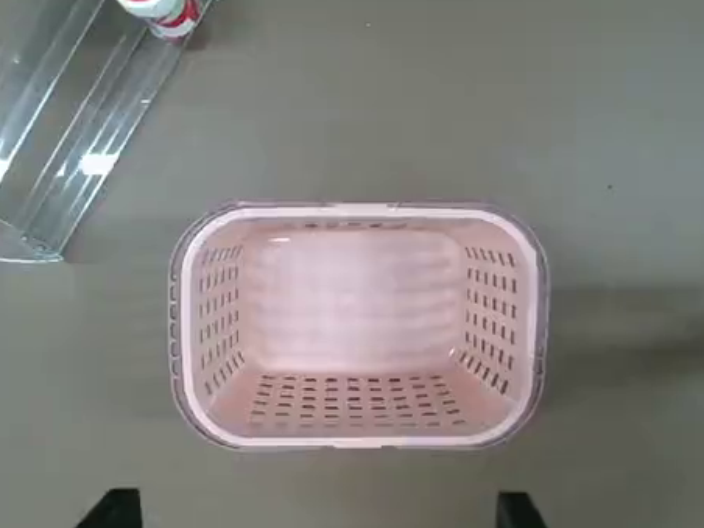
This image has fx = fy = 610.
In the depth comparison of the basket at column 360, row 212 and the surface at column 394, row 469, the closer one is the basket at column 360, row 212.
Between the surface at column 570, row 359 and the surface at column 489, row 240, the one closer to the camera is the surface at column 489, row 240.
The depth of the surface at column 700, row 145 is six hundred fifty-five millimetres.
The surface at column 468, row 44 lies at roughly six hundred thirty-seven millimetres from the camera.
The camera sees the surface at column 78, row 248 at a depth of six hundred thirty-seven millimetres.
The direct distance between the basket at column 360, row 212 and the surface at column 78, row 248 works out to three hundred thirty-five millimetres.
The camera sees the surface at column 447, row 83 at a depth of six hundred forty millimetres.
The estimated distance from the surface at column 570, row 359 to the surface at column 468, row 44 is three hundred fifty-six millimetres.
